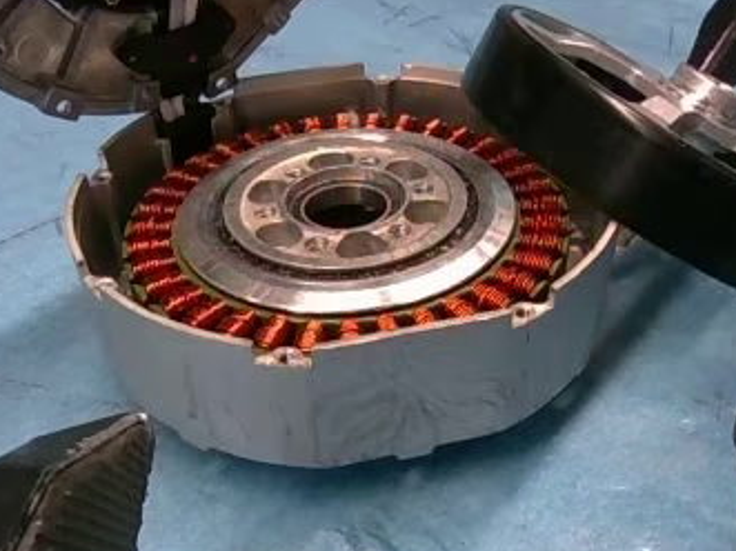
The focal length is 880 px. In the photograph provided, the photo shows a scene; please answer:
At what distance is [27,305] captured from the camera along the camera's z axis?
18.7 centimetres

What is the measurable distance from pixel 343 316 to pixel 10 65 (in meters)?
0.072

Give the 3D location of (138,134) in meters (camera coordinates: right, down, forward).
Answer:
(-0.045, -0.027, 0.177)

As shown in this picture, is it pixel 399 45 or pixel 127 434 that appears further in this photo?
pixel 399 45

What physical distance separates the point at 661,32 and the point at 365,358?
0.697 feet

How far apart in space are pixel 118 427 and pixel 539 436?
0.079 m

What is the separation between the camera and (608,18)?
0.990 ft

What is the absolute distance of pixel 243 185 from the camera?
16.8 cm

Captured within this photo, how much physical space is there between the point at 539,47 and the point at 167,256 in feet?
0.232

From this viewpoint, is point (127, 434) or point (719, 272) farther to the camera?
point (719, 272)

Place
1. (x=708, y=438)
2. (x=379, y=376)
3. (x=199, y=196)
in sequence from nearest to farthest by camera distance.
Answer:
(x=379, y=376), (x=708, y=438), (x=199, y=196)

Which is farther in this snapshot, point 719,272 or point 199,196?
point 199,196

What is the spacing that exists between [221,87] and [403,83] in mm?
38

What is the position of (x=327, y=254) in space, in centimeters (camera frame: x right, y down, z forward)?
(-0.7, -0.3, 14.8)

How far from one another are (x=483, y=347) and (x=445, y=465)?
0.028m

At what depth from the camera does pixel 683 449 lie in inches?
5.72

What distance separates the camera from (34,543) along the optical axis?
69mm

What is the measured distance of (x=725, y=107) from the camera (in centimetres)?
17.6

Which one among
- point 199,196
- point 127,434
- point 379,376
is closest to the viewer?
point 127,434

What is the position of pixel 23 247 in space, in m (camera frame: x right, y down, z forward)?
(-0.079, -0.006, 0.206)

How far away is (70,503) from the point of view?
7.7cm

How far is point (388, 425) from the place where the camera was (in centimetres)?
13.1

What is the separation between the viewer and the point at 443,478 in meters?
0.143
